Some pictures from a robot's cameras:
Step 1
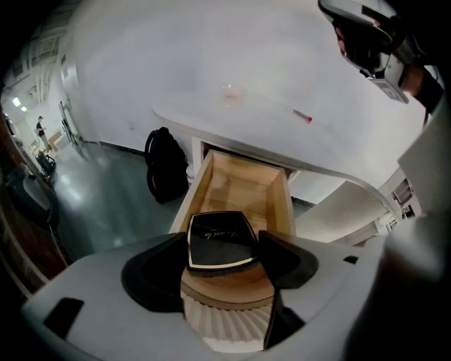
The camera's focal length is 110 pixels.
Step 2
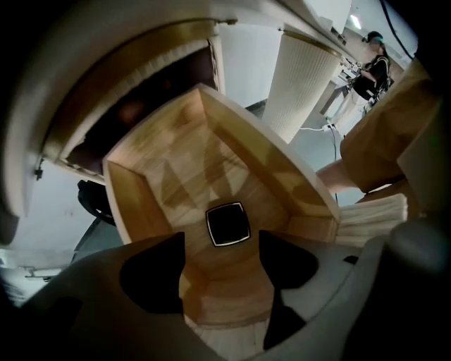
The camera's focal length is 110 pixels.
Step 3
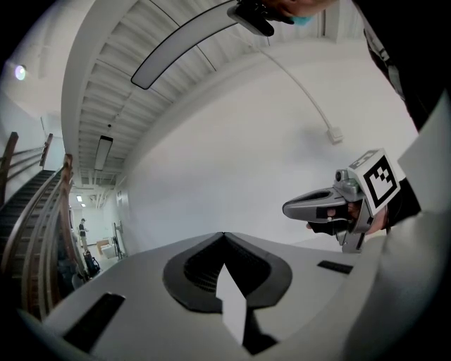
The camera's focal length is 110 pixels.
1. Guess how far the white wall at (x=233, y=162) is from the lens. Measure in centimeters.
approx. 76.2 cm
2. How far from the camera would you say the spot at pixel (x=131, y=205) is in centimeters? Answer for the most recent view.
approx. 165.0 cm
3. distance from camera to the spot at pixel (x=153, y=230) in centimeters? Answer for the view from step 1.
approx. 67.6 cm
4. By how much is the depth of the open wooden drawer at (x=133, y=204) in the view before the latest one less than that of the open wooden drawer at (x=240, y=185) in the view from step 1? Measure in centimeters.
20.4 cm
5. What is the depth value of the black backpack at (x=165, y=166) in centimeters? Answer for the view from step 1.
approx. 69.9 cm
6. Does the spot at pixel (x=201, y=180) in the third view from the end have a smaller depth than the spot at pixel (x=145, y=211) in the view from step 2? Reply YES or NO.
NO
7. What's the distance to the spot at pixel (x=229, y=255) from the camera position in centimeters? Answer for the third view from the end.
approx. 8.5 cm
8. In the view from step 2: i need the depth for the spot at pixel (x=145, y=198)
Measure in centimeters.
approx. 18.3 cm
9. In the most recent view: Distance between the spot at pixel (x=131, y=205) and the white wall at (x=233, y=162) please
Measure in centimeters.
approx. 215.3 cm
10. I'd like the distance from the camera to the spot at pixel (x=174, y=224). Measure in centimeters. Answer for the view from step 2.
approx. 18.8 cm
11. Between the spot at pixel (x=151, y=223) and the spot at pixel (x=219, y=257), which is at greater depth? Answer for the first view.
the spot at pixel (x=151, y=223)
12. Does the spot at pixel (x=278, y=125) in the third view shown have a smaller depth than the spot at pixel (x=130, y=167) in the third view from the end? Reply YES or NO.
YES
